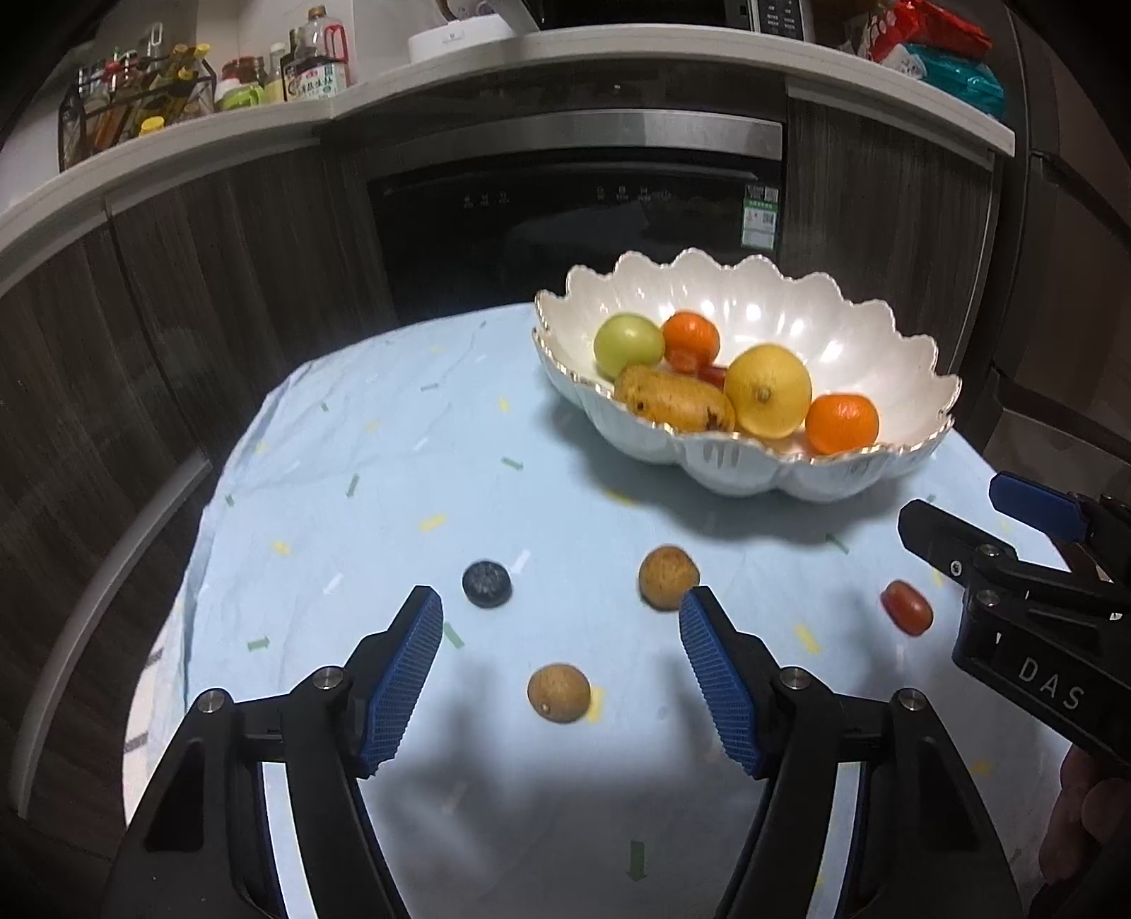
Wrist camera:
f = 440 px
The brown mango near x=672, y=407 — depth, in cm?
Looks like 21.7 centimetres.
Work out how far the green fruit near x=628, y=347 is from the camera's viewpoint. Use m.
0.262 metres.
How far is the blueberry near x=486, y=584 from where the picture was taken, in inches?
I'd say 7.1 inches.
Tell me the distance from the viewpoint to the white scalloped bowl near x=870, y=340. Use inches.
That's 10.4 inches.
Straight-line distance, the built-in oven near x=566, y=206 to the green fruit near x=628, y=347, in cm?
My estimate is 35.2 centimetres.
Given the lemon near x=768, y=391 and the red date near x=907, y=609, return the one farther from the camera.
The lemon, it's more distant.
